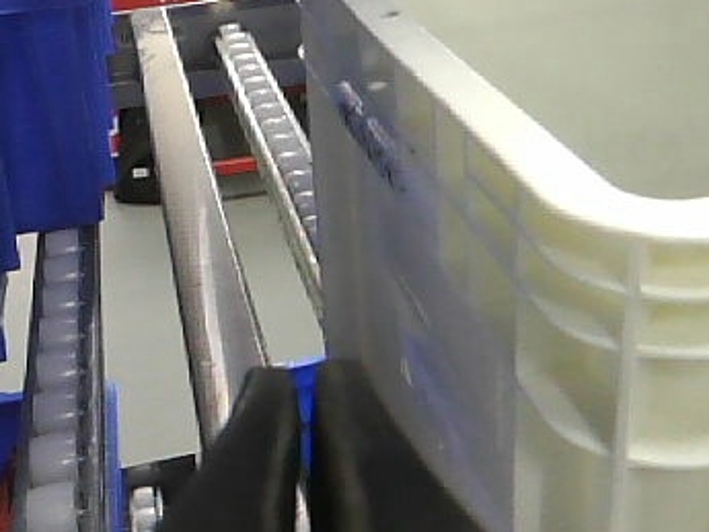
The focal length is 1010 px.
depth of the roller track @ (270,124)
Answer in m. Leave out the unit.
0.834

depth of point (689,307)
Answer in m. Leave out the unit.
0.186

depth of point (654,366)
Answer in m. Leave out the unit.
0.191

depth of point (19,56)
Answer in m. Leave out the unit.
0.576

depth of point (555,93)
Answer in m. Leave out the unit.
0.456

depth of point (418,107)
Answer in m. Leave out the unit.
0.248

